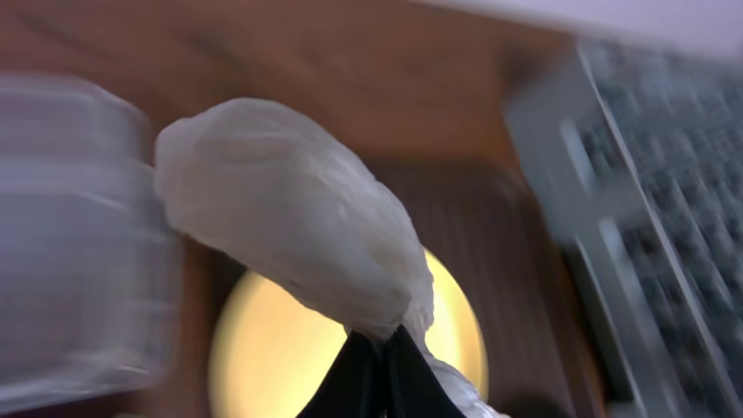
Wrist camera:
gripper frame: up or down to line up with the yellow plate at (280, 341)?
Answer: Move down.
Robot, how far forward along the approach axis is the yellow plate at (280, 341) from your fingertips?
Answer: Roughly 120 millimetres ahead of the tips.
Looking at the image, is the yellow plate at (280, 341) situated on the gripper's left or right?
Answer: Left for the yellow plate at (280, 341).
